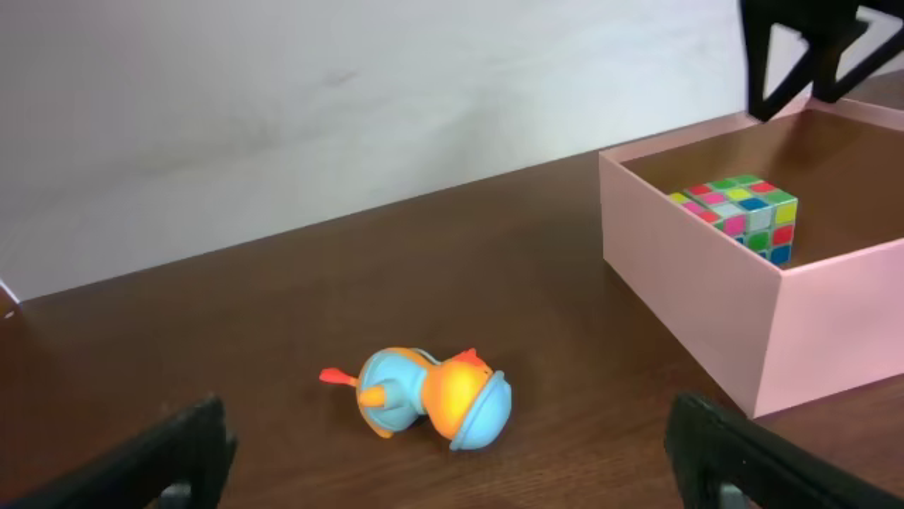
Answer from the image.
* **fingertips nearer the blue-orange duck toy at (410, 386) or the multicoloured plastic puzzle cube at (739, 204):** The blue-orange duck toy.
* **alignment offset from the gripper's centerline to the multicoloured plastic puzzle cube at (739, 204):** 21.3 cm to the right, then 4.3 cm down.
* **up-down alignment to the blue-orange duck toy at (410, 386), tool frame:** 12.0 cm down.
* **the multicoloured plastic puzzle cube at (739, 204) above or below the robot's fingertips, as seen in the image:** Above.
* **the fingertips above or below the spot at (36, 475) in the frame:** Above.
